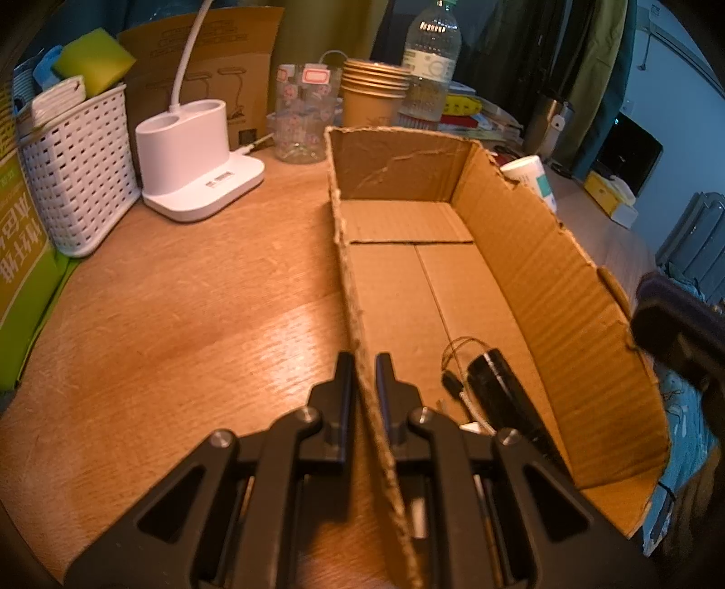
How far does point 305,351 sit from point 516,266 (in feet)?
0.47

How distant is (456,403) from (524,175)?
0.19m

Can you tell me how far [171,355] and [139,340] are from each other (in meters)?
0.03

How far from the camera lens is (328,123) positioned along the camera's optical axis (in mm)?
237

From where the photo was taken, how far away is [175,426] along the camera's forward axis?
0.10 metres

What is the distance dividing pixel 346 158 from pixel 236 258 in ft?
0.35

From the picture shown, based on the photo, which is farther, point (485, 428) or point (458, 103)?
point (458, 103)

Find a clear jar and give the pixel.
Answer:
[304,118]

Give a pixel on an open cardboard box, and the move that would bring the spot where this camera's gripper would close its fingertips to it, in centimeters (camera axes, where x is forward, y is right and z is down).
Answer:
(535, 272), offset (1.6, 10.8, -4.8)

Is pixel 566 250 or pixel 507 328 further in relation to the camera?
pixel 507 328

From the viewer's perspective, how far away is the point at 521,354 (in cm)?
14.8

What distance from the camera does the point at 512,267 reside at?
0.17m

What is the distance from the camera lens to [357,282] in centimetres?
16.8

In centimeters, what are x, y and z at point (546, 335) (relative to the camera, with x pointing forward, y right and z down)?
(13.7, 11.1, 2.5)

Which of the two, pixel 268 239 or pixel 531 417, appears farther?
pixel 268 239

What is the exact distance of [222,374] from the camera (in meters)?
0.12

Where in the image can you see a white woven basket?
[77,177]

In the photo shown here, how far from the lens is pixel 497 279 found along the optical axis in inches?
7.19

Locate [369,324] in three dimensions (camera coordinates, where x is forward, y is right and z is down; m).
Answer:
(0.151, 0.005, 0.016)

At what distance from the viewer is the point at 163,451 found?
0.09 meters
